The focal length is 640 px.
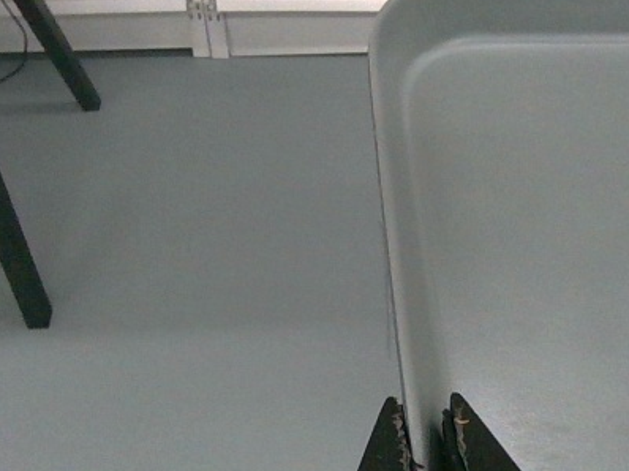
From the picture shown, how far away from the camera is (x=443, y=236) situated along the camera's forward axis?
126mm

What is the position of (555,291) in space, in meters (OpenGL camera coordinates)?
(0.046, -0.011, -0.117)

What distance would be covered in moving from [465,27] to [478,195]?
0.050 metres

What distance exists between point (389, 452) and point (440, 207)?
0.064 metres

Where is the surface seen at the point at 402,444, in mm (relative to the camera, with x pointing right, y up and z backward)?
(11, -27, -81)

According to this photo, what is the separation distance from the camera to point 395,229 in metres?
0.115

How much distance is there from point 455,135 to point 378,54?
2.6cm

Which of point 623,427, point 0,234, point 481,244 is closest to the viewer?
point 623,427

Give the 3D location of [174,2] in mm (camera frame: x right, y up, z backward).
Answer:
(-310, 519, -1476)

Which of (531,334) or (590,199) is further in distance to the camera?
(590,199)

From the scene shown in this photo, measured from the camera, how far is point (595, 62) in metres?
0.158

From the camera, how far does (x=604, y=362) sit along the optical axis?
0.353ft

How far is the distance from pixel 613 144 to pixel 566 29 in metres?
0.037

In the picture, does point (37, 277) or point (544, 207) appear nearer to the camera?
point (544, 207)

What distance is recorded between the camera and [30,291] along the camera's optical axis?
1100mm

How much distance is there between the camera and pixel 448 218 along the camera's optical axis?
129mm

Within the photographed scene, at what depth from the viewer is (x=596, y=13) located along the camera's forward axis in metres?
0.159

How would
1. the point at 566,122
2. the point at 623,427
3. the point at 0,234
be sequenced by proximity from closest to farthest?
the point at 623,427
the point at 566,122
the point at 0,234

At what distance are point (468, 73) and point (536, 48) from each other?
2.1 cm

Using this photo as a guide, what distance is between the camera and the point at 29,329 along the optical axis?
1.138 m

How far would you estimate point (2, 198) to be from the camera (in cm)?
101.2

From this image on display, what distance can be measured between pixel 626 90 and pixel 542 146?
0.031 meters
